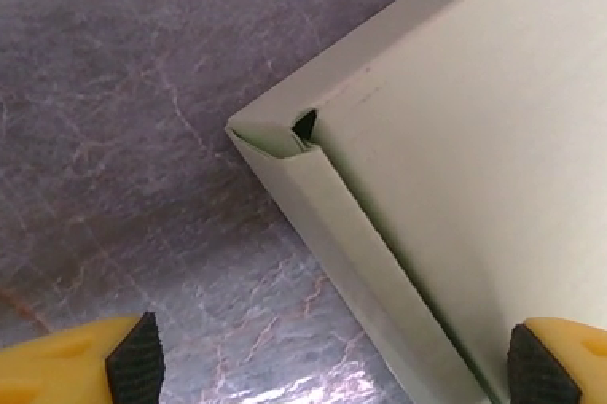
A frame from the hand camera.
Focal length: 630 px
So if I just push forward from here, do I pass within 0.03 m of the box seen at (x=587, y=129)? No
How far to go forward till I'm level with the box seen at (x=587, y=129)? I'd say 2 cm.
